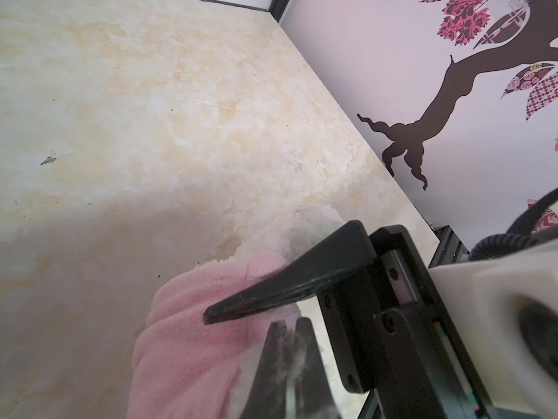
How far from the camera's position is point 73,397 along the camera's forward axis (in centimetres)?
21.0

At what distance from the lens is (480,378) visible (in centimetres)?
10.4

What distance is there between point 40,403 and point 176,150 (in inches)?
10.03

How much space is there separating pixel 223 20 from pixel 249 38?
64 mm

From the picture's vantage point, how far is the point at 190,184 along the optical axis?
13.14 inches

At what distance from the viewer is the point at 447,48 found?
0.50 meters

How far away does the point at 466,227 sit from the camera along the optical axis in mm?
607

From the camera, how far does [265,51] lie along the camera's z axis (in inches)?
22.32

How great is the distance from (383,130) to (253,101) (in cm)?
37.1

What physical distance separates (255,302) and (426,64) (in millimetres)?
639

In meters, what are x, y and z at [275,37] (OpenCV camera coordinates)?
(-0.008, -0.407, 0.619)

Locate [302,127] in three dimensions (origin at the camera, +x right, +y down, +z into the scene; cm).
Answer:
(4.9, -15.8, 51.0)

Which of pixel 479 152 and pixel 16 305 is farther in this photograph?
pixel 479 152

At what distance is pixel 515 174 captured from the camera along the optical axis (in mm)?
508

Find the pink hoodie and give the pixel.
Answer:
[194,350]

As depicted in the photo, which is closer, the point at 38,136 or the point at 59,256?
the point at 59,256

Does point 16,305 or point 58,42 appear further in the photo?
point 58,42

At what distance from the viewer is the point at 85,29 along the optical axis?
0.35m
